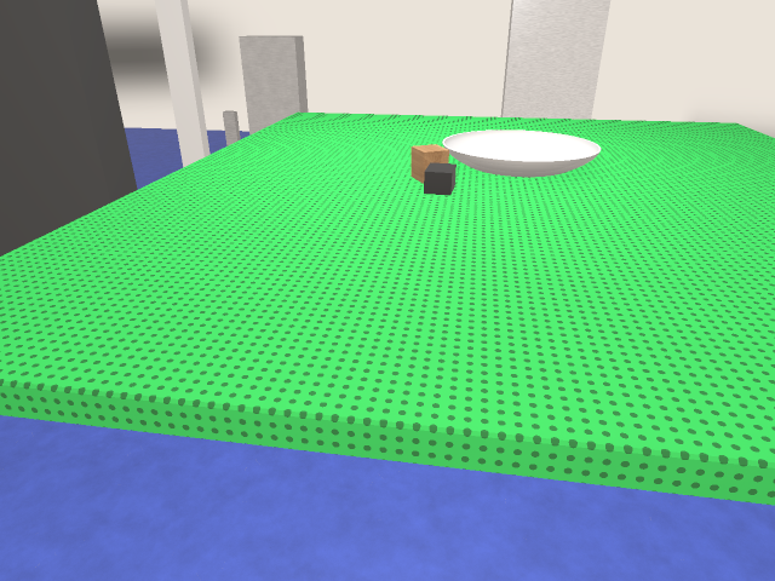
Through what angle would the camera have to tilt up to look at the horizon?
27°.
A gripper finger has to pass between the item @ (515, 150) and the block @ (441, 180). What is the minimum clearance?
5.0 centimetres.
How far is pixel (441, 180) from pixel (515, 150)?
28.5 centimetres.
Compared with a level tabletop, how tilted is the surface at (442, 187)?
90°.
